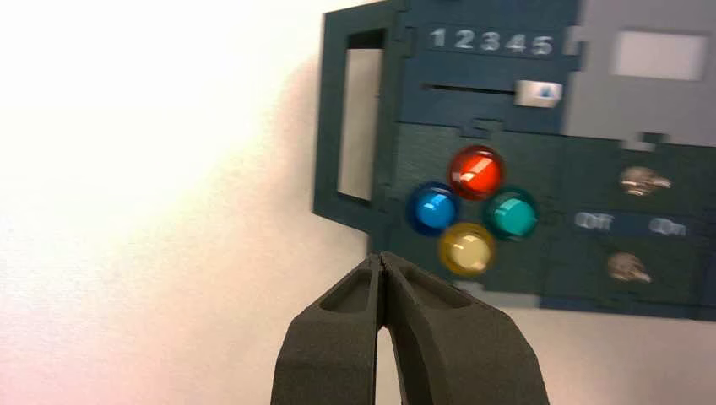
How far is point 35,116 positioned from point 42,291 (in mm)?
149

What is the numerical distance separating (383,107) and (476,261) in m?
0.11

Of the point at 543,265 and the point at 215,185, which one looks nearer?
the point at 543,265

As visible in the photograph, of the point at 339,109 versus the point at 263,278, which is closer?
the point at 339,109

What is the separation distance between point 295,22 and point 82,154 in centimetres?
20.6

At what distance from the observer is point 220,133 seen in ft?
0.98

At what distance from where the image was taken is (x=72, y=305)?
31.7 cm

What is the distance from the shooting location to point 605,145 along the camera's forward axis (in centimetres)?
20.9

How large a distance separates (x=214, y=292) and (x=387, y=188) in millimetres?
194

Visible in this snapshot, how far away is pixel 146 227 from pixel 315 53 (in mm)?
203

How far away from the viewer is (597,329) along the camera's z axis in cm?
33.0

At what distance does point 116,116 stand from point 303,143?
0.15 m

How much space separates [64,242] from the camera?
308 mm

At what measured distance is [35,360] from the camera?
0.32 metres

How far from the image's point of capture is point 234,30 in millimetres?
285

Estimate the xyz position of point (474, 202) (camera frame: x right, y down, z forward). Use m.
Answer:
(0.070, -0.001, 0.215)

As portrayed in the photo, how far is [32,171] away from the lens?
0.979 feet

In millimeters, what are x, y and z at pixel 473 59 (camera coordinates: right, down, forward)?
(65, -80, 203)

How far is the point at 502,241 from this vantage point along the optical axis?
0.22 meters

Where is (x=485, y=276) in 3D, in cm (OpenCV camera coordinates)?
(7.8, 4.5, 22.1)
